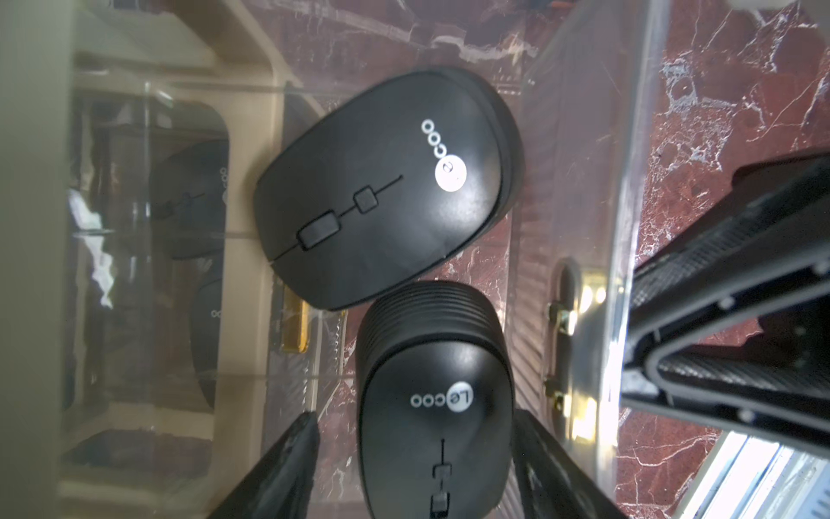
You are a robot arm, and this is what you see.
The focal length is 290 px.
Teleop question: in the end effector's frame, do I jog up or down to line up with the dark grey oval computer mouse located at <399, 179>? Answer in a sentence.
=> To aim directly at the dark grey oval computer mouse located at <399, 179>, the end effector must shift, in its own frame, up.
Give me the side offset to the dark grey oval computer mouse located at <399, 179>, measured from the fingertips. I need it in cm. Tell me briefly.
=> About 0.4 cm left, I think.
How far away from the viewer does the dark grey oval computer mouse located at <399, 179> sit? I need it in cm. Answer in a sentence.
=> The camera is 8.6 cm from the dark grey oval computer mouse located at <399, 179>.
